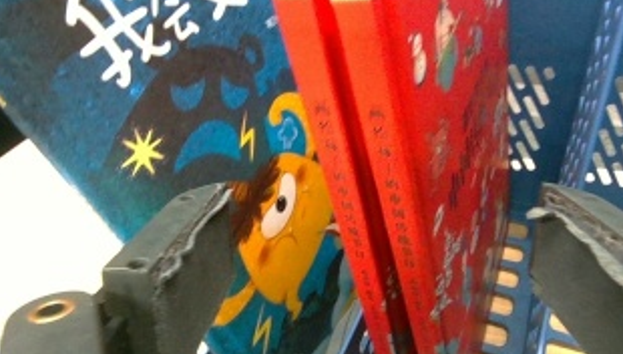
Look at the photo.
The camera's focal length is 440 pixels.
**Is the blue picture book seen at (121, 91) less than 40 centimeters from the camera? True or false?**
True.

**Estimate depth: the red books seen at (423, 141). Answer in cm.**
Approximately 12.5 centimeters.

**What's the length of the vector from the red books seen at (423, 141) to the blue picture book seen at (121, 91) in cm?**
Approximately 10.3 centimeters.

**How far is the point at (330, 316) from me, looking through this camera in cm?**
Approximately 27.5 centimeters.

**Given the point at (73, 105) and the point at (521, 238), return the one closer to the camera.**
The point at (73, 105).

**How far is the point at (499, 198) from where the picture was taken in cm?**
Approximately 27.3 centimeters.

